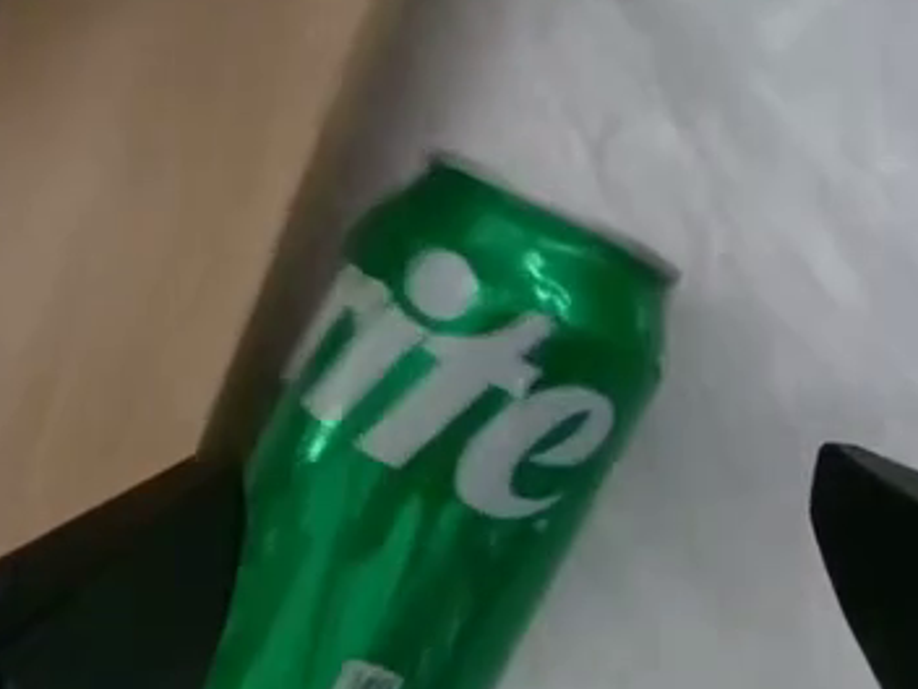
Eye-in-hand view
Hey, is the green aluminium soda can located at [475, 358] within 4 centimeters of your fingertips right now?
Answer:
Yes
